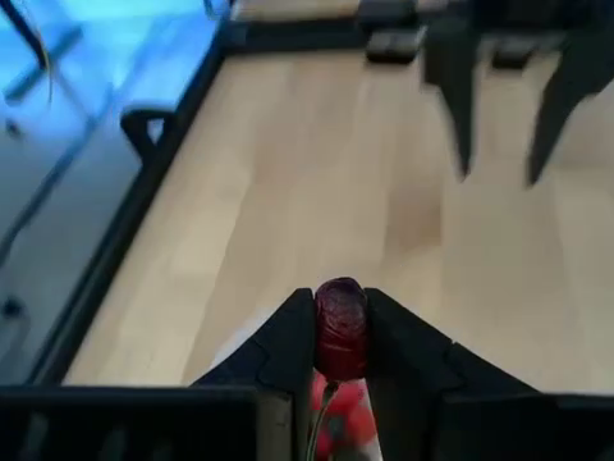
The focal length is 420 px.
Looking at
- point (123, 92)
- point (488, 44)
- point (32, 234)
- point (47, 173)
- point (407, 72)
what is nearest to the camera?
point (488, 44)

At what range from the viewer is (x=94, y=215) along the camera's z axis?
1.555 meters

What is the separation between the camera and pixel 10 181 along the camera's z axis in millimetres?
1768

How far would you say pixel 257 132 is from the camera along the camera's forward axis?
47.5 centimetres

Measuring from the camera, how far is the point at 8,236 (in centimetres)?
156.1

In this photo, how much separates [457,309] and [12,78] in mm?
2853

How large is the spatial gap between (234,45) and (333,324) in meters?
0.559

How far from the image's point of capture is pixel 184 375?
315 mm

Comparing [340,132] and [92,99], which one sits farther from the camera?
[92,99]

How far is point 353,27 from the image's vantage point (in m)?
0.539

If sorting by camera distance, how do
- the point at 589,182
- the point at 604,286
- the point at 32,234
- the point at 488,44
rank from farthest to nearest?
1. the point at 32,234
2. the point at 589,182
3. the point at 604,286
4. the point at 488,44

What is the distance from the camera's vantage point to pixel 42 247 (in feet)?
4.923

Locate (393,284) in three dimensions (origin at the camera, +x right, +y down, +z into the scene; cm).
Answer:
(6.9, 4.4, 33.6)

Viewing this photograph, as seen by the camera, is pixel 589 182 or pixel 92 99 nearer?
pixel 589 182

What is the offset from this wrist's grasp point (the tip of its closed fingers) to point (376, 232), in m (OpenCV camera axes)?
(0.053, -0.018, 0.259)

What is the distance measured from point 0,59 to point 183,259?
2.951 m

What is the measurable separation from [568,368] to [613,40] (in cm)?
20.2

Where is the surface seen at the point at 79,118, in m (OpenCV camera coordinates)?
(-1.096, -0.540, 1.971)

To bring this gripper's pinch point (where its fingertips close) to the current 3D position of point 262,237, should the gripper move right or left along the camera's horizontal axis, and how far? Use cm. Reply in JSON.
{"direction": "left", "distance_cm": 5.0}

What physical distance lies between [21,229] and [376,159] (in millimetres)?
1652

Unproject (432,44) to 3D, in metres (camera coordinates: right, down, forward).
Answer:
(0.073, -0.108, 0.240)

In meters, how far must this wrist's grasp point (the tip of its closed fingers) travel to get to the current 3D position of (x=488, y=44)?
0.203

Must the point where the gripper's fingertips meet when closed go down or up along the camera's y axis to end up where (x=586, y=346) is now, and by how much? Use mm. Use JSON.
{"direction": "down", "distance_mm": 60}

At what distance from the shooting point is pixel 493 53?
24.5 cm

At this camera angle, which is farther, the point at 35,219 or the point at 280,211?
the point at 35,219

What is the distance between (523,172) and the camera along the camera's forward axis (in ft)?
1.262

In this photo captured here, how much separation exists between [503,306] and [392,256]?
0.093 metres
